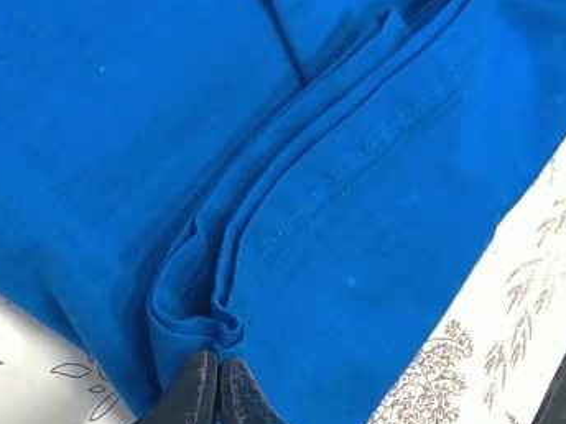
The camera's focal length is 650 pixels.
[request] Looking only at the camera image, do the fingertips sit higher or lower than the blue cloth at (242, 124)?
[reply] The fingertips are lower in the camera image.
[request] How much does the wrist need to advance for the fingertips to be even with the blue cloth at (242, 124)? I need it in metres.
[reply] 0.068 m from the fingertips.
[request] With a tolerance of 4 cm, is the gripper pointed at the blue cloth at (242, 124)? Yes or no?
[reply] Yes
